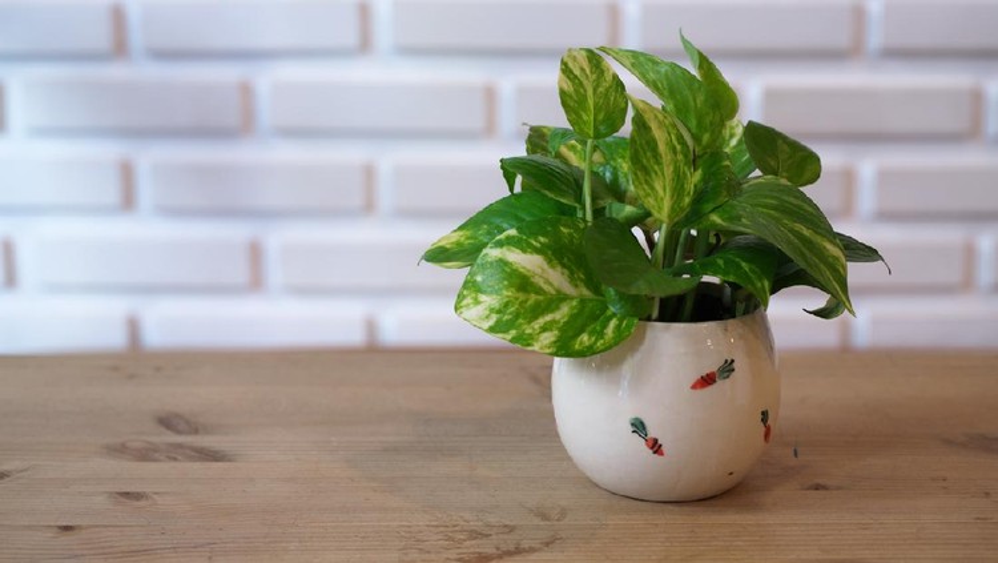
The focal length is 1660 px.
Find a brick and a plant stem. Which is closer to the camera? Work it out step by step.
Brick: at (132, 105), depth ≈ 133.7 cm
Plant stem: at (659, 262), depth ≈ 83.7 cm
Depths: 83.7 < 133.7
Answer: plant stem
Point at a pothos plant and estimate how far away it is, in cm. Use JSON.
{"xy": [643, 214], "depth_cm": 84.5}
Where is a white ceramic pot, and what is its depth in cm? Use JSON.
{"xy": [671, 407], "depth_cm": 82.8}
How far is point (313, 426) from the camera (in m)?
0.985
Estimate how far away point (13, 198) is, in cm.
135.9
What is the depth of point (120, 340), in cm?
139.9
